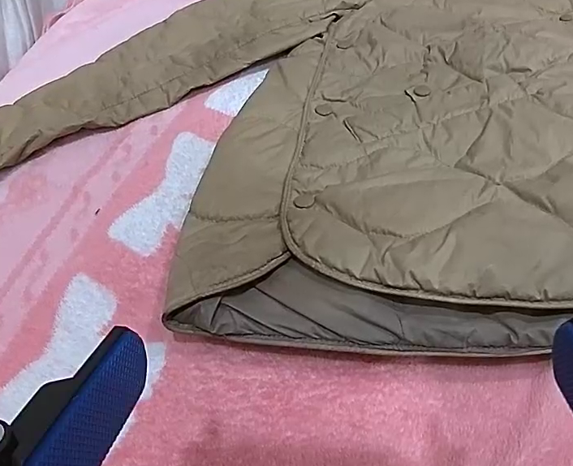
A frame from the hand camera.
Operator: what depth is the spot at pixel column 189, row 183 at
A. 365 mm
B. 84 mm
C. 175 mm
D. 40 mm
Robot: A.
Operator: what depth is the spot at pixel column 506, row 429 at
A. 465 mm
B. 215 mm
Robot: B.
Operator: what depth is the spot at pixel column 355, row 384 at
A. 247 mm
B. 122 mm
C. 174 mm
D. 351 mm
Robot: A.
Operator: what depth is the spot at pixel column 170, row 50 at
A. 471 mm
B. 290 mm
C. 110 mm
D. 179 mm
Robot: A.
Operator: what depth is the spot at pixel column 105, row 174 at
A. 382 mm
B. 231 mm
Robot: A.
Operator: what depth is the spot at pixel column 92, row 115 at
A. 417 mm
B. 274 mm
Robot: A.
